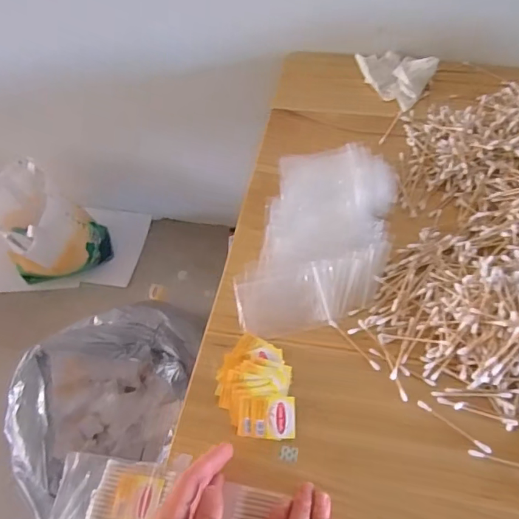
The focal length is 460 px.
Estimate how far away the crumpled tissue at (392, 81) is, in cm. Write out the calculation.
Opposite edges: (355, 59), (439, 59)
True size: about 13.3 cm
Size in pixels = 439 - 355 = 84 px
Depth = focal length * true size / size in pixels = 460 * 13.3 / 84 = 72.8 cm
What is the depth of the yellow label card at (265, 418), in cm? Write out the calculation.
Opposite edges: (237, 419), (295, 419)
True size: about 6.0 cm
Size in pixels = 295 - 237 = 58 px
Depth = focal length * true size / size in pixels = 460 * 6.0 / 58 = 47.6 cm
